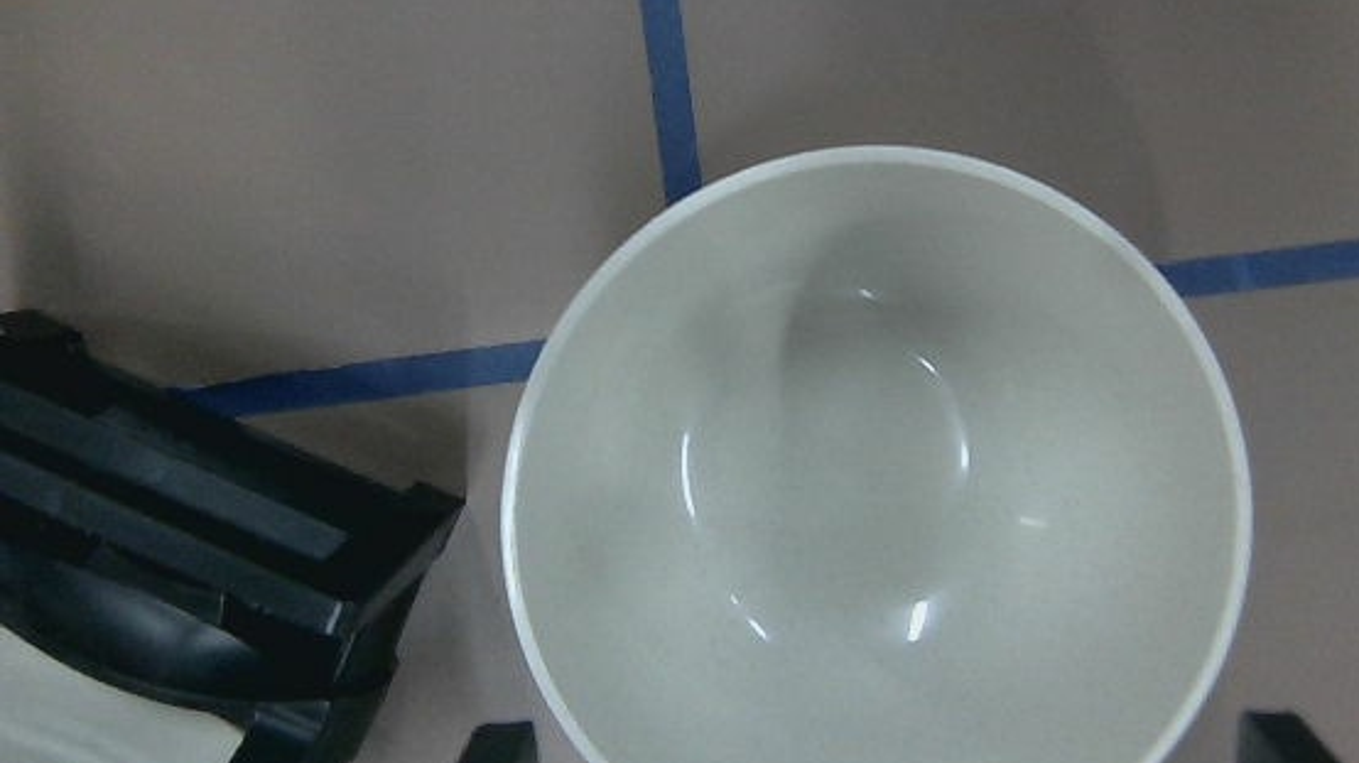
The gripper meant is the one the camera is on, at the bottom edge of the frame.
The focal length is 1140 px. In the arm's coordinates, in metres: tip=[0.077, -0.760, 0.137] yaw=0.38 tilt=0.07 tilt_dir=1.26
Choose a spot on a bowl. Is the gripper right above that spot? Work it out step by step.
Bowl: pixel (874, 494)
Going straight down, the gripper lands at: (820, 523)
Offset right in the picture ~ 0.014 m
Offset up in the picture ~ 0.007 m
Picture right, in the arm's axes = (cos(yaw), sin(yaw)) = (cos(0.38), sin(0.38)) = (0.929, 0.371)
Picture up, in the arm's axes = (-sin(yaw), cos(yaw)) = (-0.371, 0.929)
Move = offset right * picture right + offset up * picture up = 0.014 * (0.929, 0.371) + 0.007 * (-0.371, 0.929) = (0.010, 0.012) m
New position = tip + move = (0.077, -0.760) + (0.010, 0.012) = (0.087, -0.748) m
Distance to move = sqrt(0.010**2 + 0.012**2) = 0.016 m
Lined up (within 0.02 m)? 0.016 < 0.02, so yes
